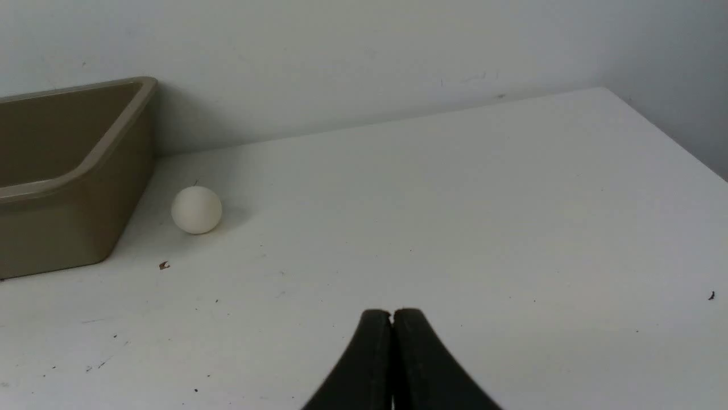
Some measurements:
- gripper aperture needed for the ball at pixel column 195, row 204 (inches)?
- 1.5 inches wide.
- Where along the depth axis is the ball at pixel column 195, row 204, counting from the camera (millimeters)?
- Depth: 396 millimeters.
